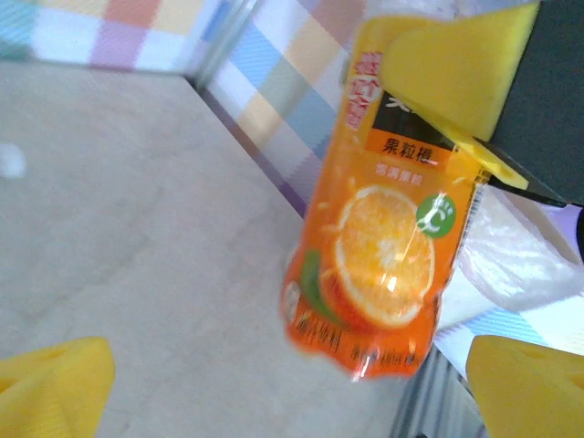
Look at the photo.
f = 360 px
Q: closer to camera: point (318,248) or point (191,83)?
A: Point (318,248).
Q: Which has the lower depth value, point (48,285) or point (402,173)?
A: Point (402,173).
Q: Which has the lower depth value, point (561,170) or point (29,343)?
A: Point (561,170).
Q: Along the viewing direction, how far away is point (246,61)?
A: 73.5 centimeters.
